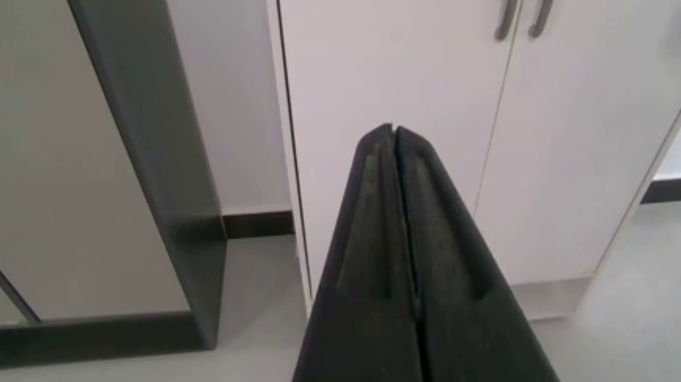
[request] How far is the cabinet at pixel (400, 33) from me, looking through this camera (millimeters)? A rough figure will do. Answer in a sentence.
[reply] Seen from the camera, the cabinet at pixel (400, 33) lies at a depth of 541 mm.
[request] Tell me the distance from the camera to the spot at (655, 156). Answer in millimeters. A rough figure will do. Answer in a sentence.
[reply] The distance between the lens and the spot at (655, 156) is 708 mm.
[request] For the spot at (32, 324) and the spot at (16, 173), whose distance to the camera is larger? Answer in a sentence.
[reply] Of the spot at (32, 324) and the spot at (16, 173), the camera is farther from the spot at (32, 324).
[request] how far away is the spot at (41, 47) from the camera in this shot
Answer in millimeters. A rough figure will do. Answer in a sentence.
[reply] The spot at (41, 47) appears at a camera distance of 519 mm.
[request] Which of these is closer to the viewer: the spot at (29, 242) or the spot at (197, 128)? Answer in a sentence.
[reply] Comparing the spot at (29, 242) and the spot at (197, 128), the smaller distance from the camera belongs to the spot at (29, 242).
[request] Estimate the distance between the camera and the spot at (389, 113). Answer in millimeters. A rough figure will do. Answer in a sentence.
[reply] In this image, the depth of the spot at (389, 113) is roughly 608 mm.
[request] Find the real distance, not the image one, between the cabinet at pixel (400, 33) and the spot at (197, 128). Answer in millimeters. A rough figure will do. Answer in a sentence.
[reply] The actual distance between the cabinet at pixel (400, 33) and the spot at (197, 128) is close to 524 mm.
